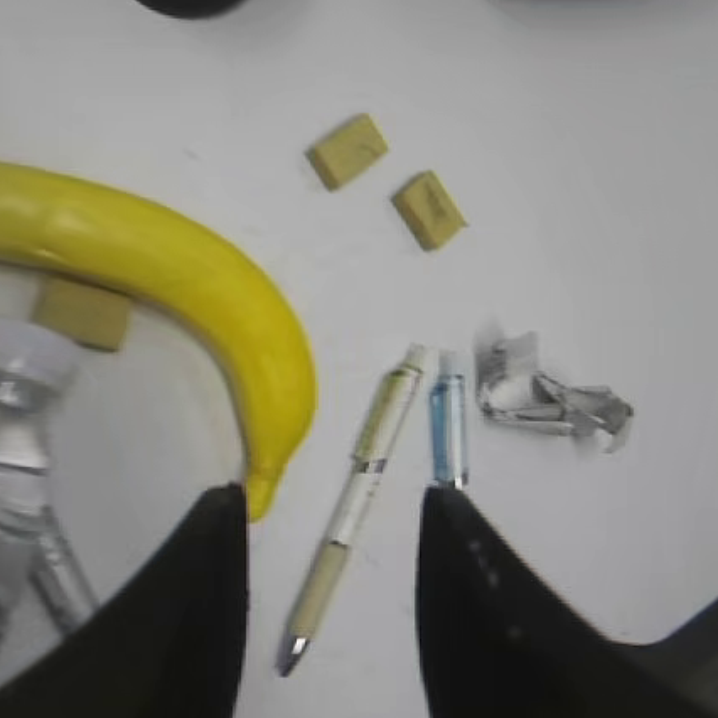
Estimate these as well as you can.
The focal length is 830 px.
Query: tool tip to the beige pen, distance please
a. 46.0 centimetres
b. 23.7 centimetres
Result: b
